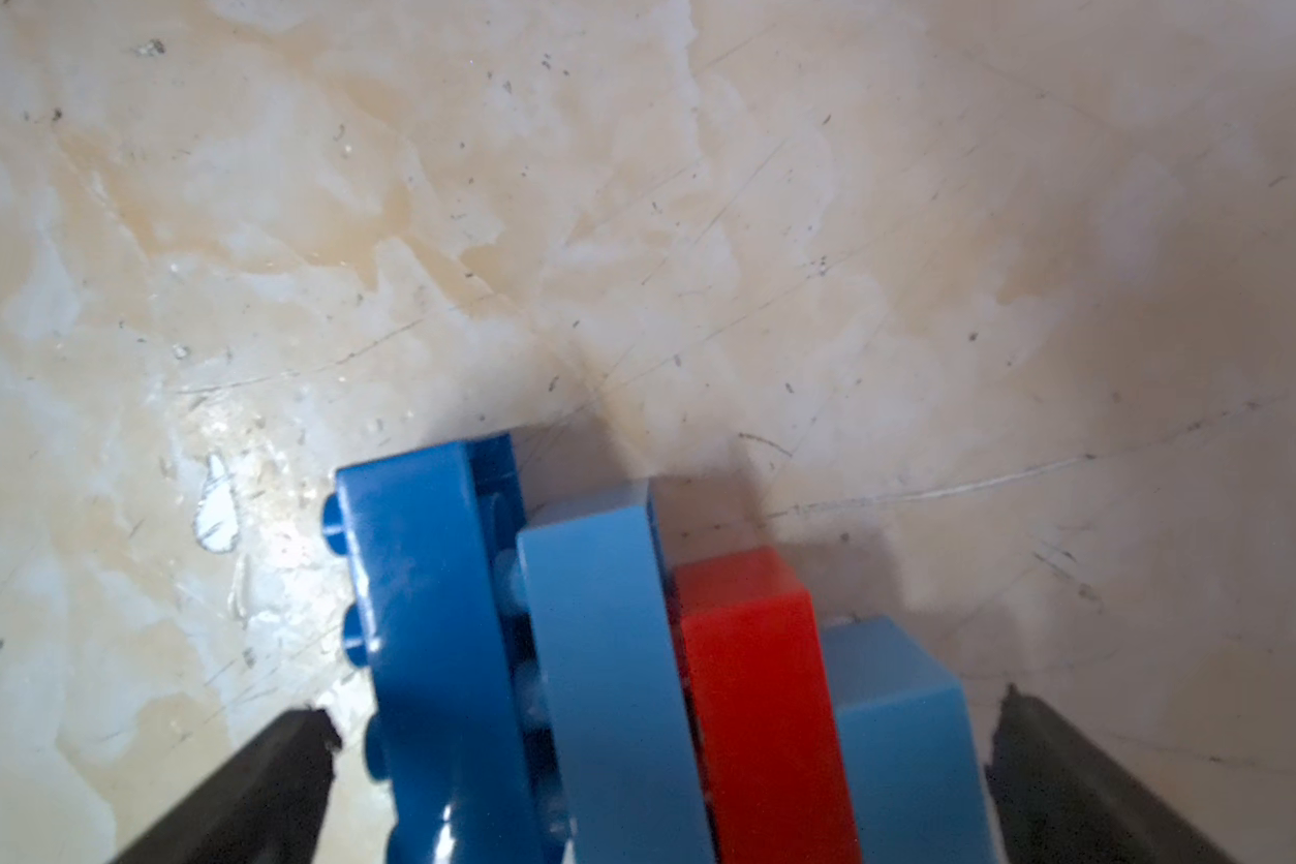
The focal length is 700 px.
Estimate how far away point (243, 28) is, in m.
0.136
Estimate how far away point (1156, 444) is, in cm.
13.3
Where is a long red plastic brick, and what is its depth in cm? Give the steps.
Position in the image: (774, 774)
Edges: (708, 794), (843, 768)
Size in pixels = √((843 − 708)² + (794 − 768)²) = 137 px
Actual size ≈ 1.9 cm
Distance from the camera = focal length × actual size ÷ size in pixels = 700 × 1.9 ÷ 137 = 9.7 cm
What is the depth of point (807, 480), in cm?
13.2
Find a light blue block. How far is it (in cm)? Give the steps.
Position in the image: (898, 697)
Edges: (849, 787), (977, 762)
Size in pixels = √((977 − 849)² + (787 − 762)²) = 130 px
Actual size ≈ 1.9 cm
Distance from the camera = focal length × actual size ÷ size in pixels = 700 × 1.9 ÷ 130 = 10.2 cm
